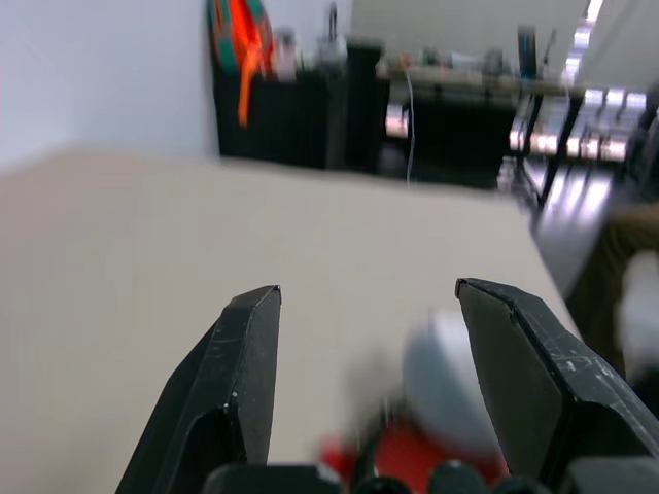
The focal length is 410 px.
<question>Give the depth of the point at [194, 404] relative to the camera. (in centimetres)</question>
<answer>about 6.1 centimetres</answer>
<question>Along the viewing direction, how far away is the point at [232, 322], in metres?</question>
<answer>about 0.075 metres</answer>
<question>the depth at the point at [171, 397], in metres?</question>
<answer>about 0.063 metres</answer>
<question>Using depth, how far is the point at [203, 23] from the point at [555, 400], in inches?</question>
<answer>about 43.1 inches</answer>
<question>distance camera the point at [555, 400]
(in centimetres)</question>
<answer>about 6.3 centimetres</answer>
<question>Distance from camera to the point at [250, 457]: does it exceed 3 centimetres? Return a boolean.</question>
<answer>true</answer>
